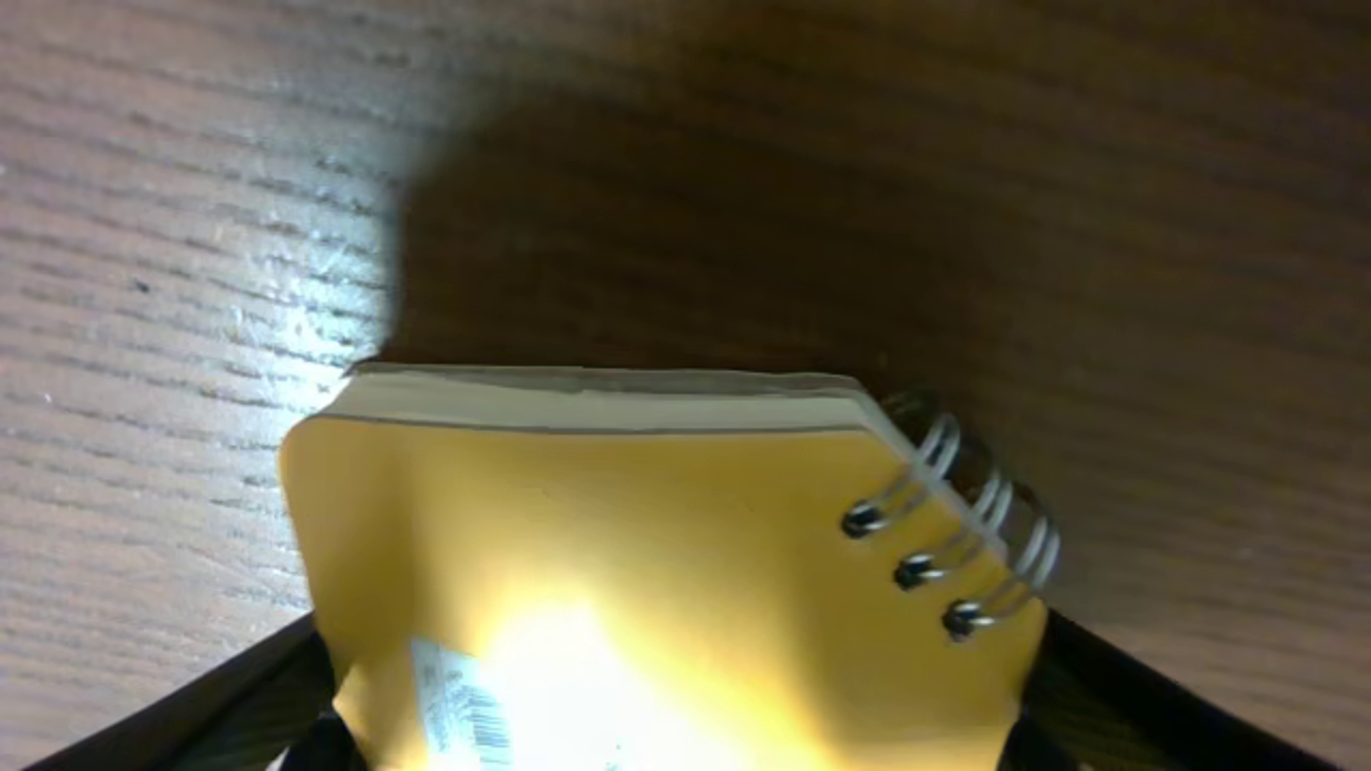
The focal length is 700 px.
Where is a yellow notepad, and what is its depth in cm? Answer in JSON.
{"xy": [607, 602], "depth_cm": 7.1}
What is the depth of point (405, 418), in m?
0.067
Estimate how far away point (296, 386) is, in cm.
8.0
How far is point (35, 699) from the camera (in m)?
0.106
